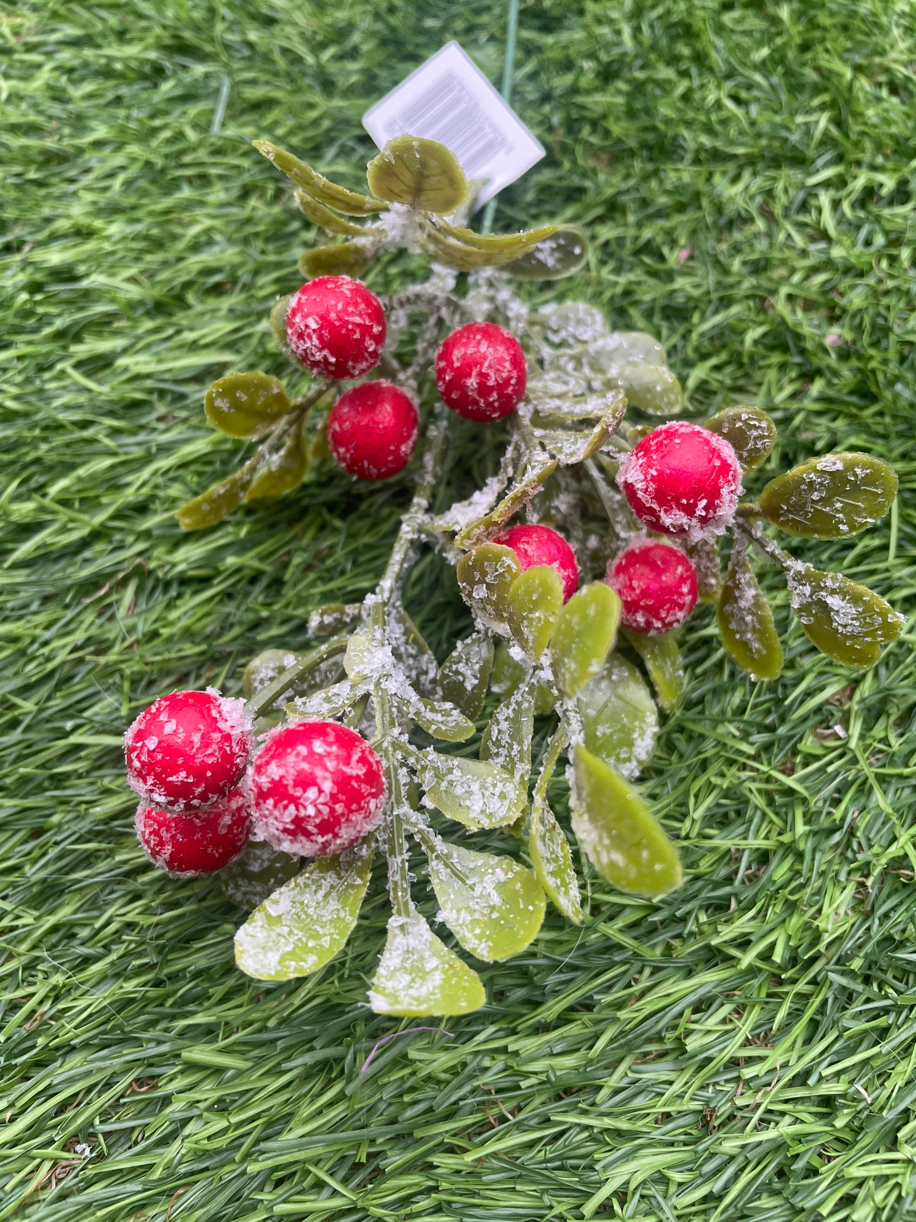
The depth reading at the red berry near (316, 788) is 158 millimeters.
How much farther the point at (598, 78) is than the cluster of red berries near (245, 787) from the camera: 92 millimeters.
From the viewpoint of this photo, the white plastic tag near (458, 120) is 237 millimeters away.
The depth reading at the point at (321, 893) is 169 millimeters.
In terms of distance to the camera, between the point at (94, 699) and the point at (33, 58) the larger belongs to the point at (33, 58).
